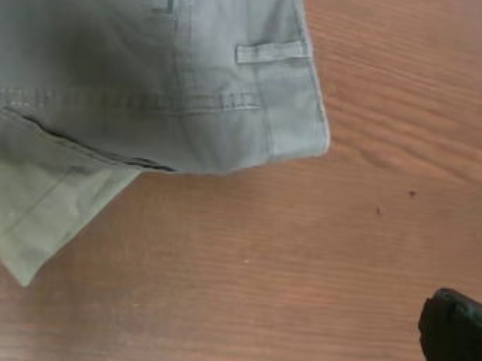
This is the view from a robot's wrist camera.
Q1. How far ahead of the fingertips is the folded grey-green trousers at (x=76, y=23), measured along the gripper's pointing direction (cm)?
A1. Roughly 13.7cm.

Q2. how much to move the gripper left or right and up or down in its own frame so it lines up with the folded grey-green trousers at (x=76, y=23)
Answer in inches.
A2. Left: 2.3in / up: 1.3in.

